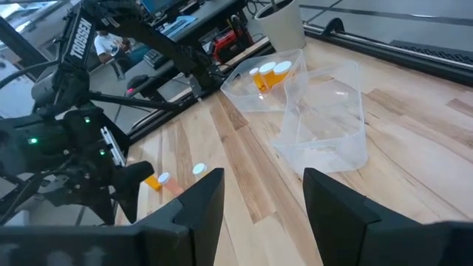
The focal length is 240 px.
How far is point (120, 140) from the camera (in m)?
0.848
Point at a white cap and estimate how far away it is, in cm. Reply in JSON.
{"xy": [283, 67], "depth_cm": 56.1}
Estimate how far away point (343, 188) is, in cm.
7.9
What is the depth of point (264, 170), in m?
0.456
